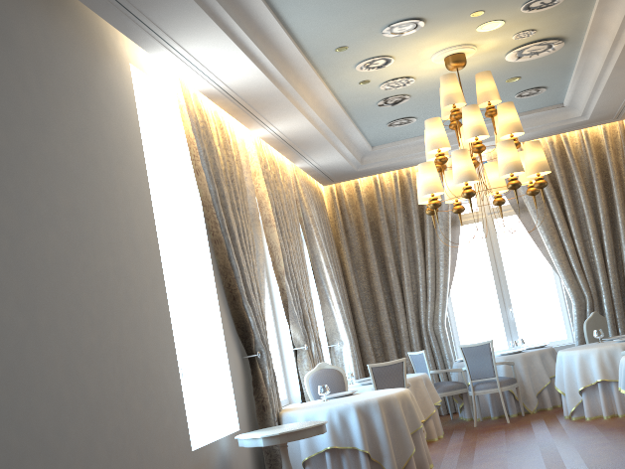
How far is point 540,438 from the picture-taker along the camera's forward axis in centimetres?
986

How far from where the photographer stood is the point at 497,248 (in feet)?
48.3

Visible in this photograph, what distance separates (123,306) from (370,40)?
406 cm

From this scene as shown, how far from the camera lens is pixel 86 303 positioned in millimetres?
5723

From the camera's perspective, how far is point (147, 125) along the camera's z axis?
8.85 m

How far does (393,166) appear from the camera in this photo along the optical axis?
47.2 ft

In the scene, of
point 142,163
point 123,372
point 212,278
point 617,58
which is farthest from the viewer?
point 617,58

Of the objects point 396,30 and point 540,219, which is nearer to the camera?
point 396,30

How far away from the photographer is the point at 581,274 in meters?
13.9

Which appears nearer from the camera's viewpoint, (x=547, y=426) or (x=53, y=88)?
(x=53, y=88)

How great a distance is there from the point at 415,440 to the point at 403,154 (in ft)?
20.0

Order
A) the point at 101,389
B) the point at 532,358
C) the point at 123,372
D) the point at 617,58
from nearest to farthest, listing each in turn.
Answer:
the point at 101,389 < the point at 123,372 < the point at 617,58 < the point at 532,358

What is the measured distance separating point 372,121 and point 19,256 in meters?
7.84

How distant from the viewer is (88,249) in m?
5.92

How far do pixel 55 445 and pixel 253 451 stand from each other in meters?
3.95

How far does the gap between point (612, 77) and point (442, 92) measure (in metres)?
2.92

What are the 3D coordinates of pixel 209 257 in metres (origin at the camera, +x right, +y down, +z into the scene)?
(-1.01, 0.23, 8.60)

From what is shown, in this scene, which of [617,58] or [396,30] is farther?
[617,58]

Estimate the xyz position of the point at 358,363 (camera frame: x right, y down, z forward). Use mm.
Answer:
(708, 2007, 13790)

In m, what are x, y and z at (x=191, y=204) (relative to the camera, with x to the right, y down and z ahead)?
(-1.20, -0.30, 8.68)

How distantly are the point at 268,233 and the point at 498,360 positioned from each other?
3994 millimetres

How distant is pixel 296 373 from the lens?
11.2m

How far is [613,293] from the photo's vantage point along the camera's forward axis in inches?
545
